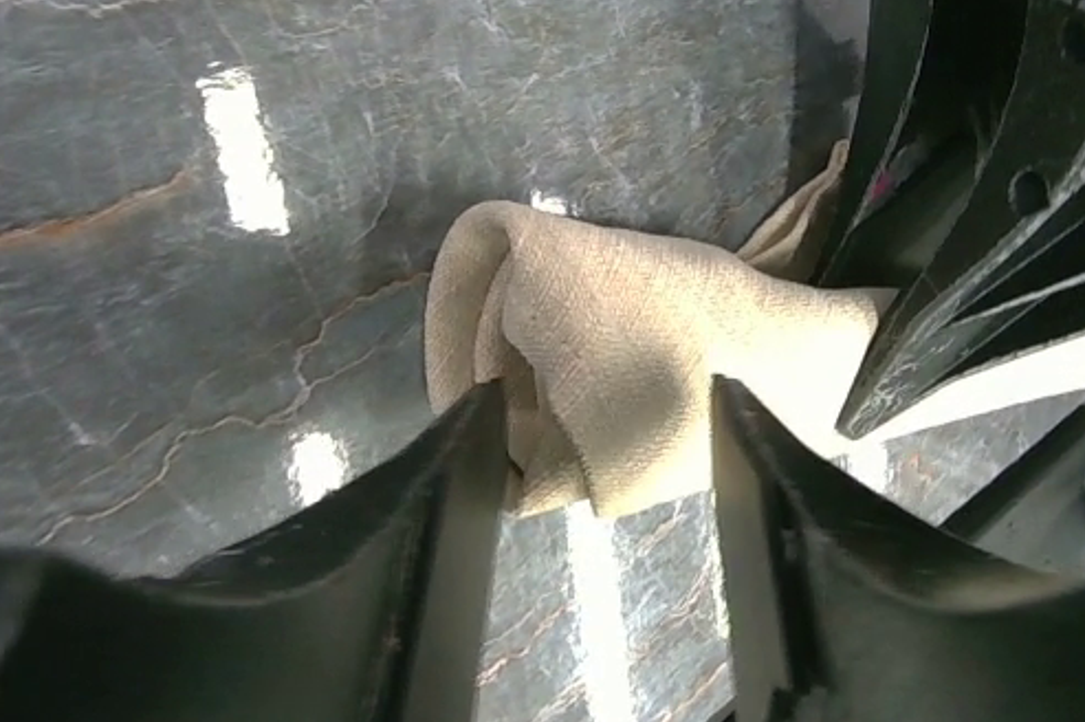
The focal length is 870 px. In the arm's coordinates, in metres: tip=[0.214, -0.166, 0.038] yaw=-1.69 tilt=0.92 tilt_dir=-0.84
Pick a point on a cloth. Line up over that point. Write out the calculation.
Cloth: at (606, 329)
Where the gripper would land: (576, 389)
Gap right in the picture ≈ 0.008 m
Gap up in the picture ≈ 0.010 m
Picture right, in the arm's axes = (cos(yaw), sin(yaw)) = (cos(-1.69), sin(-1.69)) = (-0.119, -0.993)
Picture up, in the arm's axes = (-sin(yaw), cos(yaw)) = (0.993, -0.119)
Move = gap right × picture right + gap up × picture up = 0.008 × (-0.119, -0.993) + 0.010 × (0.993, -0.119) = (0.009, -0.009) m
Goal = tip + move = (0.214, -0.166) + (0.009, -0.009) = (0.223, -0.175) m
Distance to move = √(0.009² + (-0.009)²) = 0.013 m
Already lined up (within 0.02 m)? 0.013 < 0.02, so yes
